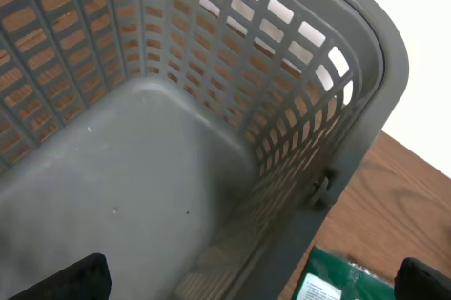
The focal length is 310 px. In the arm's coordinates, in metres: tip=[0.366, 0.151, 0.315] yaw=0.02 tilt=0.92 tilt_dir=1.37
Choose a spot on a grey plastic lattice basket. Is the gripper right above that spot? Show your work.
Grey plastic lattice basket: at (237, 87)
Going straight down, the gripper lands at: (179, 297)
Gap right in the picture ≈ 0.039 m
Gap up in the picture ≈ 0.240 m
Picture right, in the arm's axes = (cos(yaw), sin(yaw)) = (cos(0.02), sin(0.02)) = (1.000, 0.020)
Picture up, in the arm's axes = (-sin(yaw), cos(yaw)) = (-0.020, 1.000)
Move = gap right * picture right + gap up * picture up = 0.039 * (1.000, 0.020) + 0.240 * (-0.020, 1.000) = (0.034, 0.241) m
Target = tip + move = (0.366, 0.151) + (0.034, 0.241) = (0.400, 0.392) m
Length of the move = sqrt(0.034^2 + 0.241^2) = 0.243 m
Lined up (within 0.02 m)? 0.243 >= 0.02, so no
